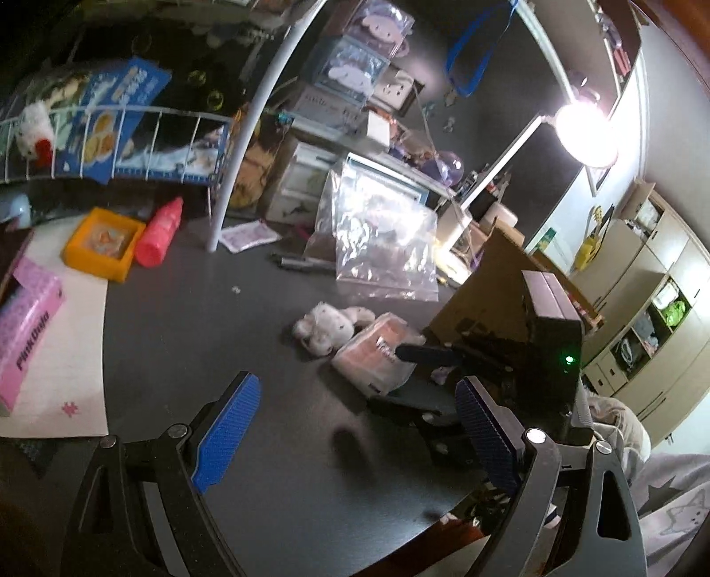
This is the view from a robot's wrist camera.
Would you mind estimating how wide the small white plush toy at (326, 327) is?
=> 44 millimetres
